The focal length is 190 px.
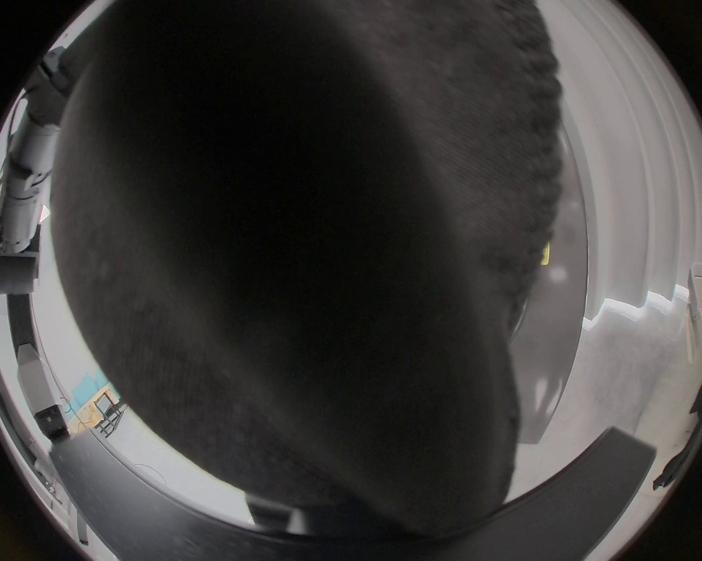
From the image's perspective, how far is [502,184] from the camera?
130 mm

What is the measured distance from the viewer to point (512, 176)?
0.396 ft

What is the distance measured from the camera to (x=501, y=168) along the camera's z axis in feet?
0.40

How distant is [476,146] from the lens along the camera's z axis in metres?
0.13

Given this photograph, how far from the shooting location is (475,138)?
122 mm

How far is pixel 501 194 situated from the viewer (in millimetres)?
136

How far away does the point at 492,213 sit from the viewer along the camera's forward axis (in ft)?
0.49
